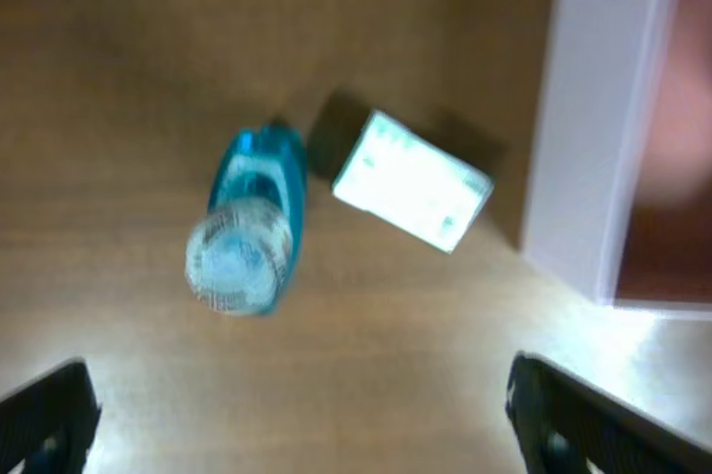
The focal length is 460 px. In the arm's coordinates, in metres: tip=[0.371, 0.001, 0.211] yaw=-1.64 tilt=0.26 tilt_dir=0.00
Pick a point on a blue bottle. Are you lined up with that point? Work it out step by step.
Blue bottle: at (248, 283)
Spot straight below the gripper: (314, 208)
Offset right in the picture ≈ -0.025 m
Offset up in the picture ≈ -0.010 m
Picture right, in the arm's axes = (cos(yaw), sin(yaw)) = (cos(-1.64), sin(-1.64)) = (-0.069, -0.998)
Picture up, in the arm's axes = (-sin(yaw), cos(yaw)) = (0.998, -0.069)
Move = offset right · picture right + offset up · picture up = -0.025 · (-0.069, -0.998) + (-0.010) · (0.998, -0.069) = (-0.008, 0.026) m
Goal = tip + move = (0.371, 0.001) + (-0.008, 0.026) = (0.363, 0.027) m
Distance to move = √((-0.008)² + 0.026²) = 0.027 m
Lined up (within 0.02 m)? 0.027 ≥ 0.02, so no
